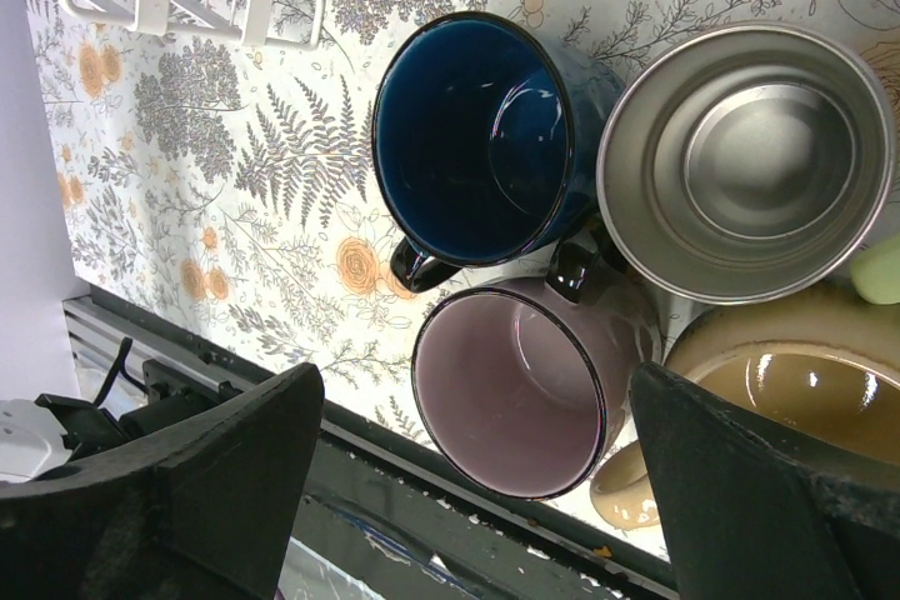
**If depth is the z coordinate along the optical axis, pointing away from the lens, is the depth of the glossy navy mug seen at (494, 103) higher than that of the tan mug seen at (895, 375)?**
yes

**Which one, the glossy navy mug seen at (494, 103) or the tan mug seen at (895, 375), is not the rightmost of the two?**
the glossy navy mug

**From the camera's view, which way should the tan mug seen at (895, 375) be slid if it is meant to get closer to the glossy navy mug seen at (494, 103) sideways: left or right?**
left

**Flicking between left and right images of a stereo camera here, which would appear to jump less: the tan mug seen at (895, 375) or the glossy navy mug seen at (494, 103)?**
the glossy navy mug

